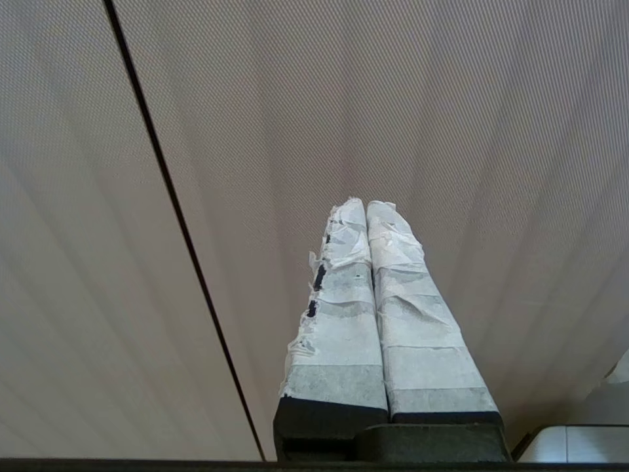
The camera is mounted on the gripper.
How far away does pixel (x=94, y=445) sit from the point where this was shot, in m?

0.521 metres

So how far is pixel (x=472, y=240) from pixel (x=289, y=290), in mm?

141 millimetres

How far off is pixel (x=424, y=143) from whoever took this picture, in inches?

9.7 inches

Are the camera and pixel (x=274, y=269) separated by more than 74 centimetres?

nope

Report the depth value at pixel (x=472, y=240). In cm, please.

30.2 centimetres

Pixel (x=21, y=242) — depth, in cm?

28.7 centimetres

